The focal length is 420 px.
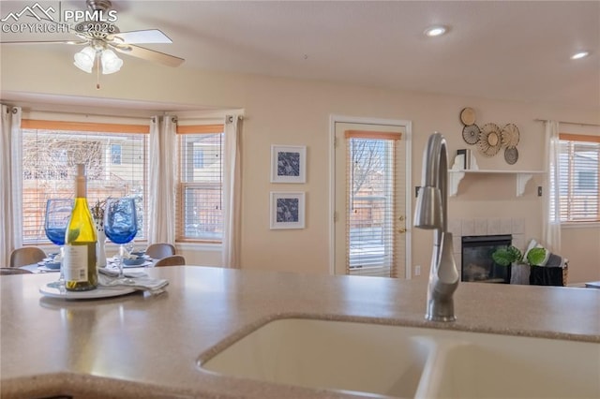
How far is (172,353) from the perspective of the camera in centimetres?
78

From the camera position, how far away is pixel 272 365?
1045mm

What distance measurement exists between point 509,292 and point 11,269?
295cm

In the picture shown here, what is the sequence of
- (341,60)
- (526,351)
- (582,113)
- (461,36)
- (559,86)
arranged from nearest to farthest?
(526,351), (461,36), (341,60), (559,86), (582,113)

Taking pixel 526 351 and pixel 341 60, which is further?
pixel 341 60

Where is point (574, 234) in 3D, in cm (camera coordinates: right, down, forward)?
(369, 47, 559)

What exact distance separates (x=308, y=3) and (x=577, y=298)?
7.32ft

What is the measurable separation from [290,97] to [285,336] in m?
3.54

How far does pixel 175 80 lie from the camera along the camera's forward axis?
12.9 ft

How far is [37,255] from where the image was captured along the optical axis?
3467 millimetres

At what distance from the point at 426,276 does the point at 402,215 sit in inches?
30.6

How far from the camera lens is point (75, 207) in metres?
1.18

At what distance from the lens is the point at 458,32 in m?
3.11

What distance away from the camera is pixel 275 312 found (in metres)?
1.08

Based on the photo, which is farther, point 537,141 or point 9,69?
point 537,141

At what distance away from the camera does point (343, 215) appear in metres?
4.55

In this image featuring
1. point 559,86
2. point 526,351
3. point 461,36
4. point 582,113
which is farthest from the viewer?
point 582,113

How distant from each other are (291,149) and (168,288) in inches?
124

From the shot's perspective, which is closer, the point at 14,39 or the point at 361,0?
the point at 361,0

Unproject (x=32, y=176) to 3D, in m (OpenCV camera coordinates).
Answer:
(-2.58, -0.22, 3.99)

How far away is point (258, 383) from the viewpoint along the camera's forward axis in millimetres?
672

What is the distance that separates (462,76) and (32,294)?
4.17m

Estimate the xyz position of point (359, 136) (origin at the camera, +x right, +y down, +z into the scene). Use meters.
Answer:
(0.66, -0.70, 4.58)
